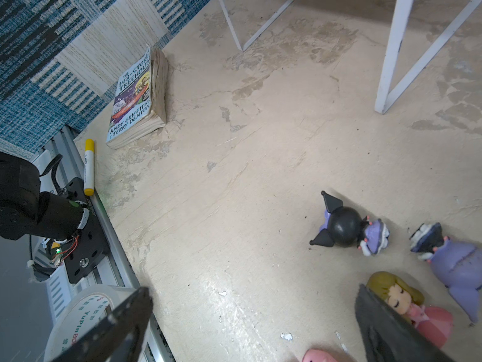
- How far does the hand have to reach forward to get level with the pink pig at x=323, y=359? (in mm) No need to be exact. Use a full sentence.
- The forward distance from the fingertips along the tool axis to the pink pig at x=323, y=359 is 31 millimetres.
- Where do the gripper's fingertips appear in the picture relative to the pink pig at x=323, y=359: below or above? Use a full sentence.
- In the picture, the gripper's fingertips are above the pink pig at x=323, y=359.
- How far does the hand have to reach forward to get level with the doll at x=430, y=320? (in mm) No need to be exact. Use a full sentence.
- The forward distance from the fingertips along the tool axis to the doll at x=430, y=320 is 31 millimetres.
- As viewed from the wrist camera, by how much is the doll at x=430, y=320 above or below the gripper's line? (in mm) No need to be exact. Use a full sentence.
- In the wrist camera image, the vertical offset of the doll at x=430, y=320 from the gripper's pointing line is 65 millimetres down.
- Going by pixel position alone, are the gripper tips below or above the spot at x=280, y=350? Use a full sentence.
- The gripper tips appear above the spot at x=280, y=350 in the image.
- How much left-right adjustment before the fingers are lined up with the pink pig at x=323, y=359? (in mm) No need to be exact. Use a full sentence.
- Centering the tool tip on the pink pig at x=323, y=359 calls for a sideways translation of 59 millimetres to the right.
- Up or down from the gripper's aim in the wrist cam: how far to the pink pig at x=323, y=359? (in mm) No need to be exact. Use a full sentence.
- In the end effector frame, the vertical misalignment between the approach axis and the pink pig at x=323, y=359 is 112 millimetres down.
